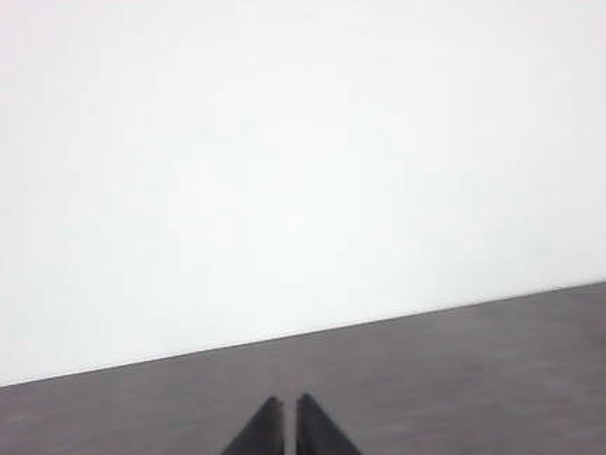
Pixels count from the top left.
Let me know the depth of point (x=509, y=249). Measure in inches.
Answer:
I'd estimate 32.6 inches.
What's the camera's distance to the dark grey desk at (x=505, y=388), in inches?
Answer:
The depth is 25.9 inches.
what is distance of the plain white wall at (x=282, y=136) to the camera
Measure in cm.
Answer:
Approximately 70.8 centimeters.
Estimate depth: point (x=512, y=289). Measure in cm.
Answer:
About 85.0 centimeters.
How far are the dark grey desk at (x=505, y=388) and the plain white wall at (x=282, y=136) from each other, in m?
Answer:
About 0.357 meters, straight-line.
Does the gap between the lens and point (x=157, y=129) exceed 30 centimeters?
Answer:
yes
